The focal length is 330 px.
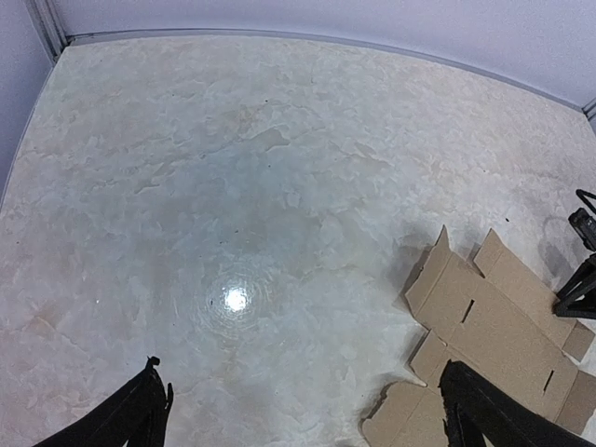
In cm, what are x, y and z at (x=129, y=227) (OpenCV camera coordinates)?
(-17.0, 0.4, 30.2)

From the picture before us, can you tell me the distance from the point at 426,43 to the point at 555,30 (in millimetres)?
272

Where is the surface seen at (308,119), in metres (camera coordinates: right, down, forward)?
(0.012, -0.126, 0.385)

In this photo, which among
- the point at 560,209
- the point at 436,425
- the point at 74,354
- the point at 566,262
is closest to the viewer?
the point at 74,354

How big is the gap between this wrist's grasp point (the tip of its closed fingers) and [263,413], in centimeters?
20.9

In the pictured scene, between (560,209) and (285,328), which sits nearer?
(285,328)

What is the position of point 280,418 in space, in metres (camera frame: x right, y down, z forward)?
(-0.016, 0.176, 0.263)

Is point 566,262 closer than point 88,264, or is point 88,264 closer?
point 88,264

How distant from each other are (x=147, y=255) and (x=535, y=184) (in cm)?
54.7

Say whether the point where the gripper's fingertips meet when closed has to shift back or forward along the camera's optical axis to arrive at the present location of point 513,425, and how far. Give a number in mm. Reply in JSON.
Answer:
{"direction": "back", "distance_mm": 40}

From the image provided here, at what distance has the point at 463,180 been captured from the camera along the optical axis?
0.395 m

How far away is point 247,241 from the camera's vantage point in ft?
1.043

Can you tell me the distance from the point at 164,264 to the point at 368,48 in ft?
1.394

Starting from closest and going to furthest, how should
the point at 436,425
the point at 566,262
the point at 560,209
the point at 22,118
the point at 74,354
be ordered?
the point at 74,354 → the point at 436,425 → the point at 22,118 → the point at 566,262 → the point at 560,209

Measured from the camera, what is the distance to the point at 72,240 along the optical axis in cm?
28.5

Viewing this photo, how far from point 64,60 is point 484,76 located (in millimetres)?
730

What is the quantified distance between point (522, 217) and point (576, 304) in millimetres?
147

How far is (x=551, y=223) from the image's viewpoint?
0.406m

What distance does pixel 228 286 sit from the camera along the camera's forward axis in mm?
299

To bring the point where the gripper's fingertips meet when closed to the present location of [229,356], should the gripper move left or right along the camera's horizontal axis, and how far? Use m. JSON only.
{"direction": "left", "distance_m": 0.064}

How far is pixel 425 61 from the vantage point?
0.475m

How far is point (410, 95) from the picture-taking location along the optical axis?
43.5cm

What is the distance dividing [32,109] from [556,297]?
0.790 metres

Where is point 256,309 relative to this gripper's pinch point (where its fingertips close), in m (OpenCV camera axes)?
(-0.040, 0.028, 0.202)

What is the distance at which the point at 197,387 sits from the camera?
0.260 metres

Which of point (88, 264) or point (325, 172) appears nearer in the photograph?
point (88, 264)

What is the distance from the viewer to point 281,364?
0.281 m
